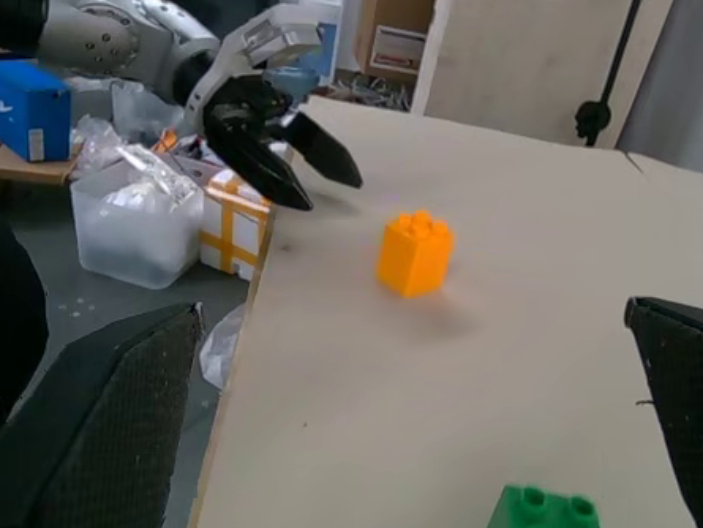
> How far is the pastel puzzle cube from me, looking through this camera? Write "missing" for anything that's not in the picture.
missing
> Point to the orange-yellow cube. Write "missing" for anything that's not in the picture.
(414, 252)
